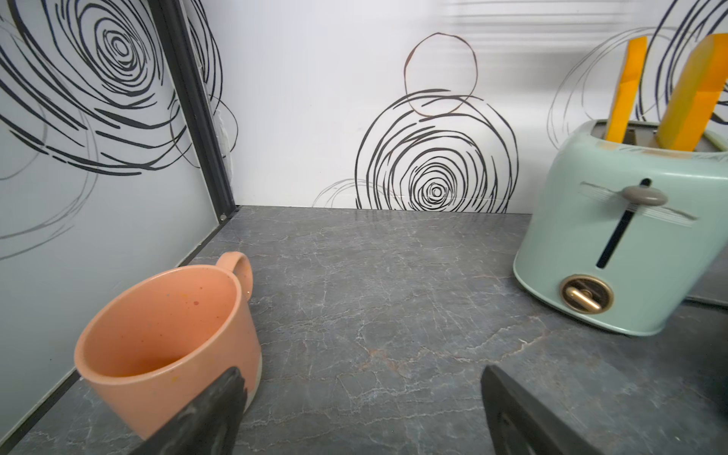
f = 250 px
Query: Find: distance between gripper tips and the mint toaster at x=623, y=244.
Result: 0.250 metres
Query: How far must I push the gripper forward so the fingertips line up with the orange mug at x=164, y=334?
Result: 0.080 metres
Query: In order to align with the orange mug at x=164, y=334, should the arm translate left or right?
Result: Left
